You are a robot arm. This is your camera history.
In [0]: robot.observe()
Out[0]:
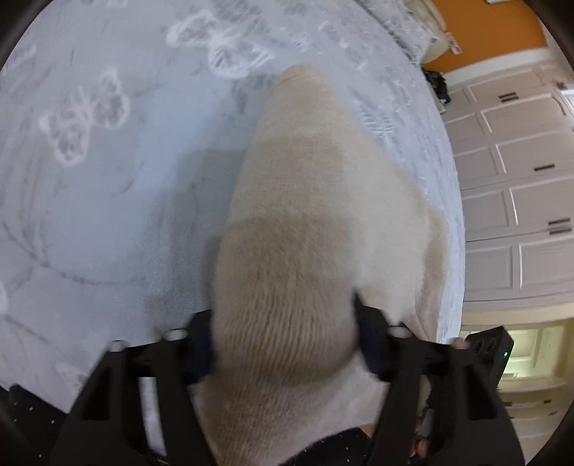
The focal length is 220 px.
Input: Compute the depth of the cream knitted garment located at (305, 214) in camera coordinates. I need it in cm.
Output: 9.1
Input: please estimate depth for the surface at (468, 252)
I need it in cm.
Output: 114.4
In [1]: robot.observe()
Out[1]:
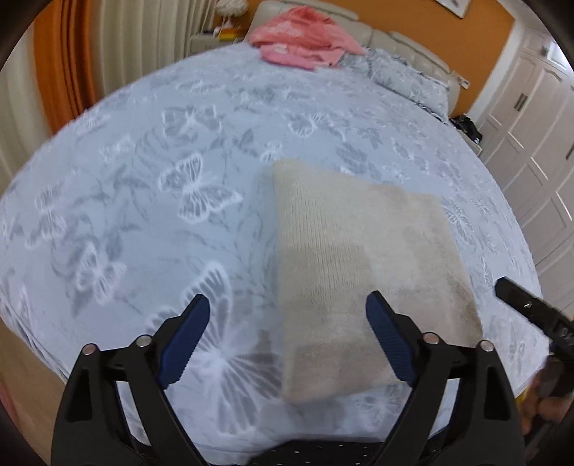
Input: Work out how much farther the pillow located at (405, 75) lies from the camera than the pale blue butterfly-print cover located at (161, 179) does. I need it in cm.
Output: 78.6
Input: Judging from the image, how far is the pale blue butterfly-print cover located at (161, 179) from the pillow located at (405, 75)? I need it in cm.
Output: 159.9
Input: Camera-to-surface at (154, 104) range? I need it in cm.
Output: 36.7
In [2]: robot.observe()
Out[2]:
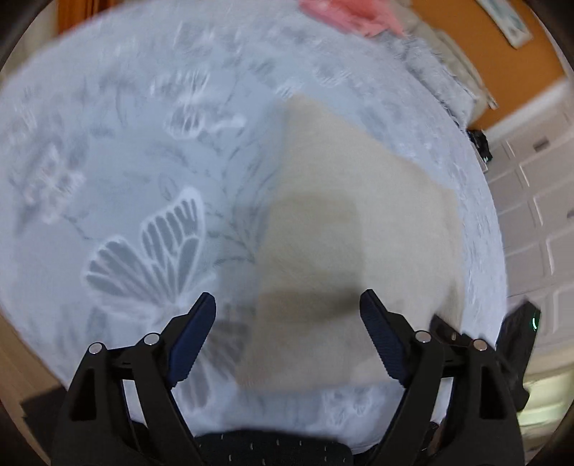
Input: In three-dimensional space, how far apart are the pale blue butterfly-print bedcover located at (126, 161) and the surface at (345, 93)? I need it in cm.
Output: 35.7
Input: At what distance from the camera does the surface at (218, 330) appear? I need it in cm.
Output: 13.7
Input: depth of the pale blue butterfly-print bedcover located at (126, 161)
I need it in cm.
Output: 13.9
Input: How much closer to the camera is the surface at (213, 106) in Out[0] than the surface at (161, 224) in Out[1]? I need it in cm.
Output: 9.0
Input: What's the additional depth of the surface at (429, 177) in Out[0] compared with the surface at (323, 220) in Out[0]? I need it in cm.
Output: 34.5
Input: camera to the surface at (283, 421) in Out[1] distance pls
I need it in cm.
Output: 14.4
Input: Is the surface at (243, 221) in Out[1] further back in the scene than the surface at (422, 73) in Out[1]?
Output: no
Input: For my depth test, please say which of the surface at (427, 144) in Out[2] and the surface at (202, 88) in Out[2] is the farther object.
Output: surface at (427, 144) in Out[2]
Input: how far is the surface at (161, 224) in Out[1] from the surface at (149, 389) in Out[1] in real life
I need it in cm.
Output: 21.5
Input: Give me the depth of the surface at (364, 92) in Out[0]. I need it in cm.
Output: 30.1
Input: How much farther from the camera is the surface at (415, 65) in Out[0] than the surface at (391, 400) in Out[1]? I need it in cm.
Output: 75.1
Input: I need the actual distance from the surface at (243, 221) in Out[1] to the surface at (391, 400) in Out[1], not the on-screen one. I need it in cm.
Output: 27.0
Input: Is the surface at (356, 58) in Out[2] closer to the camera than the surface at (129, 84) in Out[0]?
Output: no
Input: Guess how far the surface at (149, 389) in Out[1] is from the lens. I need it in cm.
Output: 4.3
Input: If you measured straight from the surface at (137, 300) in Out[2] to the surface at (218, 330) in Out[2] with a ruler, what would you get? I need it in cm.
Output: 6.1
